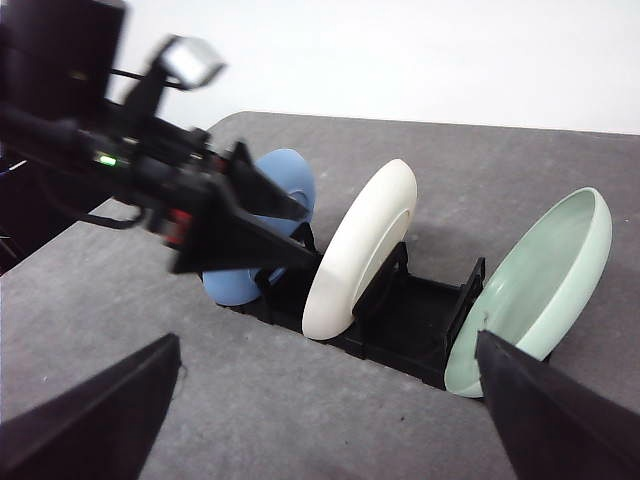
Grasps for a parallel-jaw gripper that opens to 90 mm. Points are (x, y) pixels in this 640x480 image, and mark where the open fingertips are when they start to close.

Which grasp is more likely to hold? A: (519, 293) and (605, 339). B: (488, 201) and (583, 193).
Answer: A

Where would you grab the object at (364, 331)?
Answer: [[493, 233], [616, 225]]

